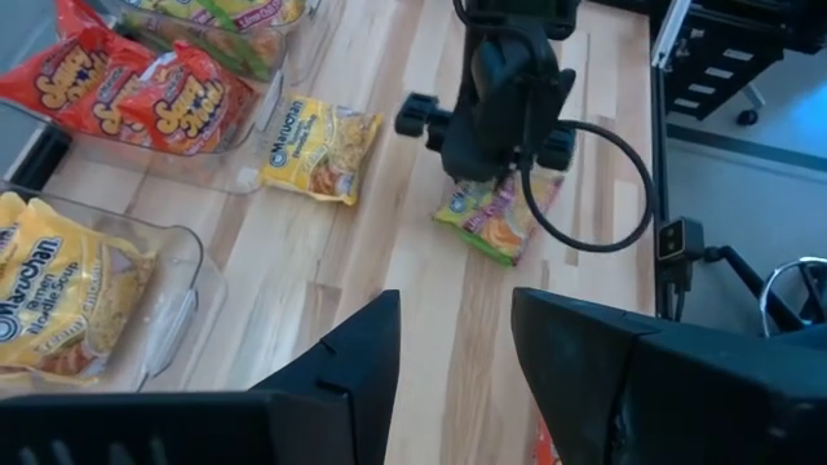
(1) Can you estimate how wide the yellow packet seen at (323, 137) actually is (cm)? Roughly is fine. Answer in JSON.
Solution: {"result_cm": 11}
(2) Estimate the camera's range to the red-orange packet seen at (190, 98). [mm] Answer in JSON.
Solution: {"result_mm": 435}
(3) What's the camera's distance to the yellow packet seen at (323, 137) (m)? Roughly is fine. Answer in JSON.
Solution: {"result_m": 0.49}
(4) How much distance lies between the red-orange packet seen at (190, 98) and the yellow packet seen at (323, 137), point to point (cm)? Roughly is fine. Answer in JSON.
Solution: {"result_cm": 14}
